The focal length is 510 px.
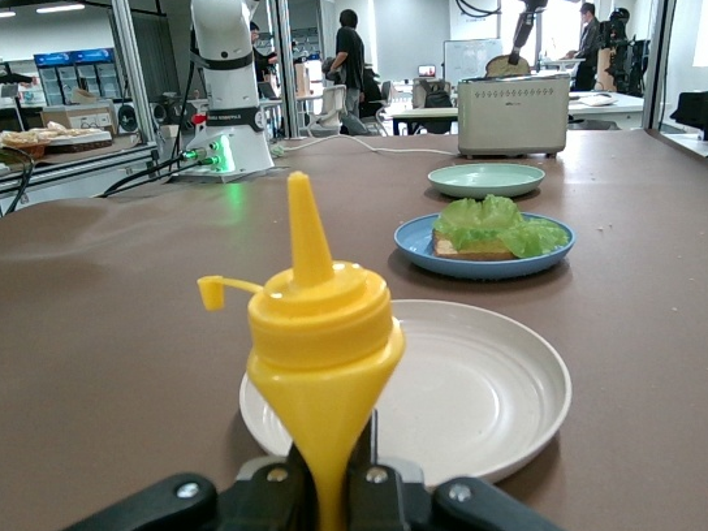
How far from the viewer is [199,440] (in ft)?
0.991

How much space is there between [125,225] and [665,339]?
0.727 metres

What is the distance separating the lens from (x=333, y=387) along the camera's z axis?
120 mm

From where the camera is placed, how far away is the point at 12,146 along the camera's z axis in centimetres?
180.4

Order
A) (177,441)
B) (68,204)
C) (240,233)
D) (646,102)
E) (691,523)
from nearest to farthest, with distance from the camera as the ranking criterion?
1. (691,523)
2. (177,441)
3. (240,233)
4. (68,204)
5. (646,102)

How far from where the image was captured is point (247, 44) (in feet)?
3.561

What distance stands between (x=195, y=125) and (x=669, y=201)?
996 millimetres

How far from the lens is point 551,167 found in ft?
3.318

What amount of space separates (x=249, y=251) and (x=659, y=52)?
1.394 metres

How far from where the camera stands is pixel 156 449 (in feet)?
0.973

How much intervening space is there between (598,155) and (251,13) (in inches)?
33.09

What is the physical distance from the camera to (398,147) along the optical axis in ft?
4.582

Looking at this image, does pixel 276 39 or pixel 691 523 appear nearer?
pixel 691 523

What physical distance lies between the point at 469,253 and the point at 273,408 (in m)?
0.417

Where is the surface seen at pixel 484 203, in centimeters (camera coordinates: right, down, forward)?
(14.8, -7.0, 56.4)

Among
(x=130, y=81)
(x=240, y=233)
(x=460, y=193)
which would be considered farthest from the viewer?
(x=130, y=81)

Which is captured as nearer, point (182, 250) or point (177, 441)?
point (177, 441)

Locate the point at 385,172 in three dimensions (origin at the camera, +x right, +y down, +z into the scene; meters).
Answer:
(0.068, -0.198, 1.069)

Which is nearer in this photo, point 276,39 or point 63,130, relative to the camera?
point 276,39

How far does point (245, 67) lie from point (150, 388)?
91.3 centimetres

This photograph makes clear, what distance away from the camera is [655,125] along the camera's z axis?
1.456 metres

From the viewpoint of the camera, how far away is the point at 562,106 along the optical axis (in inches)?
43.16

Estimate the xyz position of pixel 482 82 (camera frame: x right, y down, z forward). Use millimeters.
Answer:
(290, -414, 1119)
